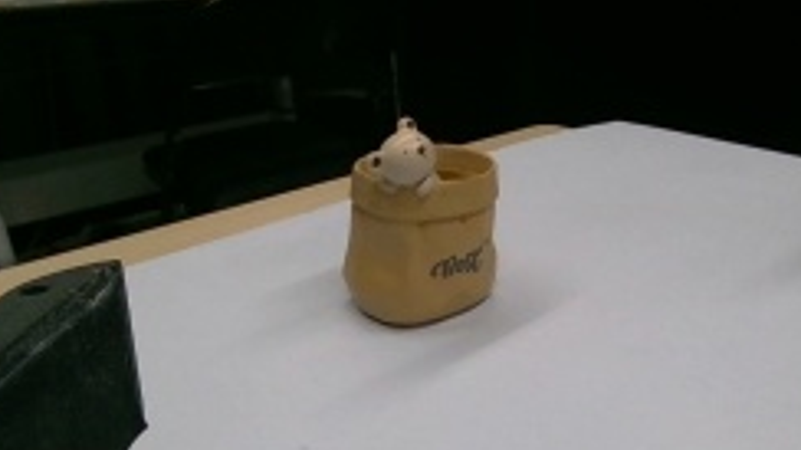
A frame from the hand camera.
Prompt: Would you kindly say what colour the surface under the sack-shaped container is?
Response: White, perhaps slightly greyish.

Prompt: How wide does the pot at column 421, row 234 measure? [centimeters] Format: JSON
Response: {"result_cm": 7.5}

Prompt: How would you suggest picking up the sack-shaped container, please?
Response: Grip its sides gently, avoiding the animal figure.

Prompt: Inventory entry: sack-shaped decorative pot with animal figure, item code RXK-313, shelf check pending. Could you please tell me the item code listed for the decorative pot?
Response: The item code listed for the decorative pot is RXK-313.

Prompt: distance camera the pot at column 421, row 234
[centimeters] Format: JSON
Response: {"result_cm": 35.3}

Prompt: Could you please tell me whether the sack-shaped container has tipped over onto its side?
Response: No, it's upright.

